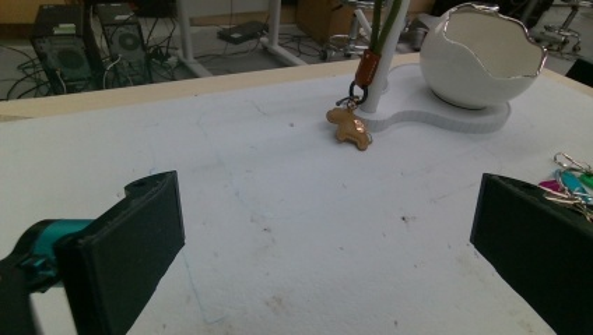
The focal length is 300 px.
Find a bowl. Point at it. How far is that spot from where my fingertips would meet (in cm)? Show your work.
Where the fingertips would meet: at (322, 187), depth ≈ 11.4 cm
Bowl: at (463, 64), depth ≈ 33.4 cm
Ahead = object depth - fingertip depth = 33.4 - 11.4 = 22.0 cm
Right of the fingertips ≈ 17.5 cm
Down from the fingertips ≈ -12.1 cm
Distance = √(ahead² + right² + down²) = √(22.0² + 17.5² + (-12.1)²) = 30.6 cm
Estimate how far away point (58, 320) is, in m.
0.17
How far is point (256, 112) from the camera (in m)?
0.35
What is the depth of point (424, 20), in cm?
206.5
